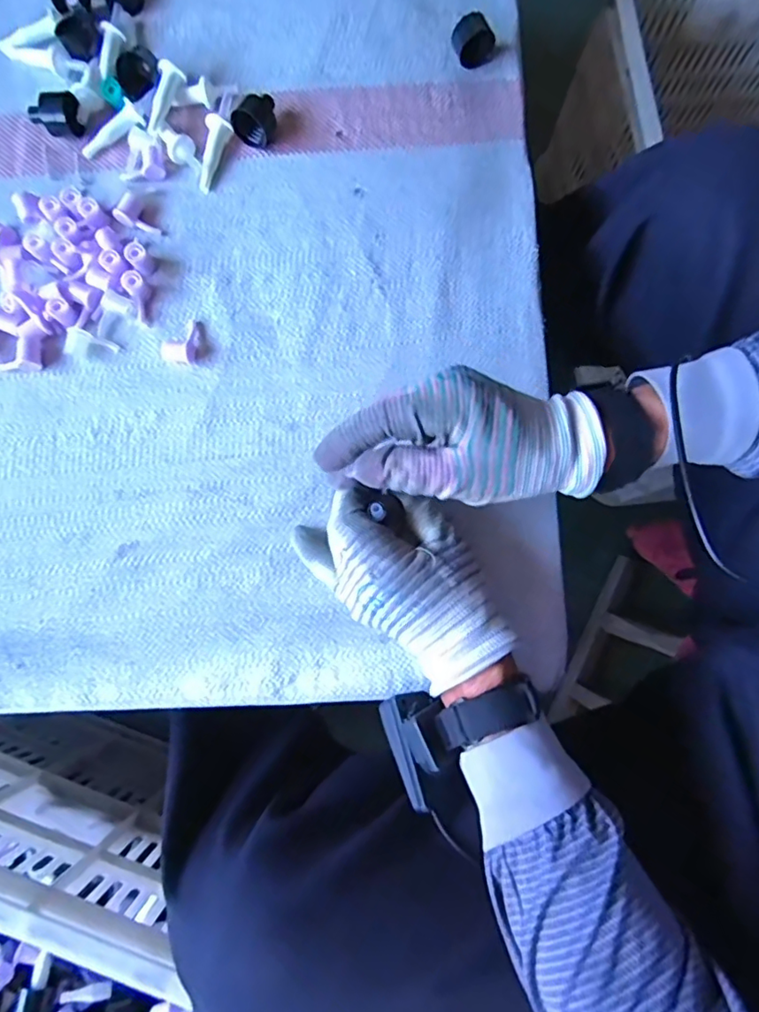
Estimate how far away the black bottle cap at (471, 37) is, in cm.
45.4
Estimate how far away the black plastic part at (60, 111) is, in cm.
44.3
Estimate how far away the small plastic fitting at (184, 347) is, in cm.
41.6
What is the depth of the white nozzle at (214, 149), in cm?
44.4
